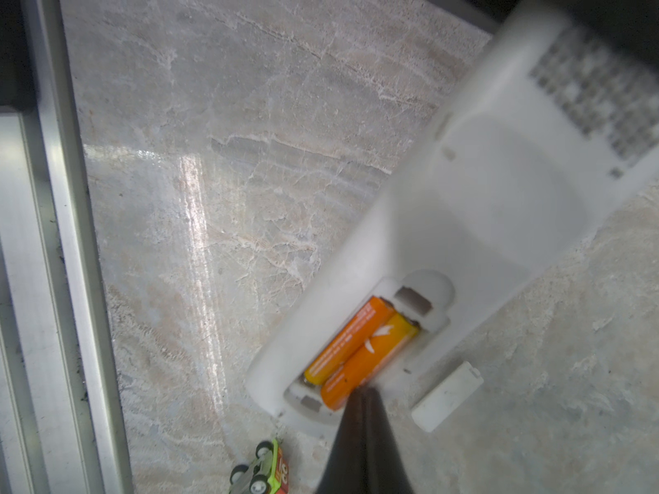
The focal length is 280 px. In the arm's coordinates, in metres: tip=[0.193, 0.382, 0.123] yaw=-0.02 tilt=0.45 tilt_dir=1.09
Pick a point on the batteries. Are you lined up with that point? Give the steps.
Batteries: at (362, 342)
Where the gripper would land: (329, 310)
Error right in the picture ~ -0.001 m
Error up in the picture ~ 0.024 m (as if seen from straight overhead; perspective puts the point's pixel below the landing spot)
Picture right, in the arm's axes = (cos(yaw), sin(yaw)) = (cos(-0.02), sin(-0.02)) = (1.000, -0.020)
Picture up, in the arm's axes = (-sin(yaw), cos(yaw)) = (0.020, 1.000)
Move = error right * picture right + error up * picture up = -0.001 * (1.000, -0.020) + 0.024 * (0.020, 1.000) = (-0.001, 0.024) m
Target = tip + move = (0.193, 0.382) + (-0.001, 0.024) = (0.192, 0.406) m
Distance to move = sqrt((-0.001)**2 + 0.024**2) = 0.024 m
Lined up (within 0.02 m)? 0.024 >= 0.02, so no
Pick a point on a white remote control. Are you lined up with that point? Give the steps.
White remote control: at (482, 205)
Where the gripper would land: (329, 310)
Error right in the picture ~ 0.023 m
Error up in the picture ~ 0.061 m
Picture right, in the arm's axes = (cos(yaw), sin(yaw)) = (cos(-0.02), sin(-0.02)) = (1.000, -0.020)
Picture up, in the arm's axes = (-sin(yaw), cos(yaw)) = (0.020, 1.000)
Move = error right * picture right + error up * picture up = 0.023 * (1.000, -0.020) + 0.061 * (0.020, 1.000) = (0.024, 0.061) m
Target = tip + move = (0.193, 0.382) + (0.024, 0.061) = (0.217, 0.443) m
Distance to move = sqrt(0.024**2 + 0.061**2) = 0.066 m
Lined up (within 0.02 m)? 0.066 >= 0.02, so no
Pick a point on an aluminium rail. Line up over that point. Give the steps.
Aluminium rail: at (75, 256)
Where the gripper would land: (329, 310)
Error right in the picture ~ -0.154 m
Error up in the picture ~ 0.040 m
Picture right, in the arm's axes = (cos(yaw), sin(yaw)) = (cos(-0.02), sin(-0.02)) = (1.000, -0.020)
Picture up, in the arm's axes = (-sin(yaw), cos(yaw)) = (0.020, 1.000)
Move = error right * picture right + error up * picture up = -0.154 * (1.000, -0.020) + 0.040 * (0.020, 1.000) = (-0.153, 0.043) m
Target = tip + move = (0.193, 0.382) + (-0.153, 0.043) = (0.040, 0.425) m
Distance to move = sqrt((-0.153)**2 + 0.043**2) = 0.159 m
Lined up already (within 0.02 m)? 0.159 >= 0.02, so no
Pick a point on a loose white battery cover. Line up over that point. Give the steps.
Loose white battery cover: at (447, 395)
Where the gripper would land: (329, 310)
Error right in the picture ~ 0.090 m
Error up in the picture ~ -0.067 m
Picture right, in the arm's axes = (cos(yaw), sin(yaw)) = (cos(-0.02), sin(-0.02)) = (1.000, -0.020)
Picture up, in the arm's axes = (-sin(yaw), cos(yaw)) = (0.020, 1.000)
Move = error right * picture right + error up * picture up = 0.090 * (1.000, -0.020) + (-0.067) * (0.020, 1.000) = (0.089, -0.069) m
Target = tip + move = (0.193, 0.382) + (0.089, -0.069) = (0.282, 0.313) m
Distance to move = sqrt(0.089**2 + (-0.069)**2) = 0.113 m
Lined up already (within 0.02 m)? 0.113 >= 0.02, so no
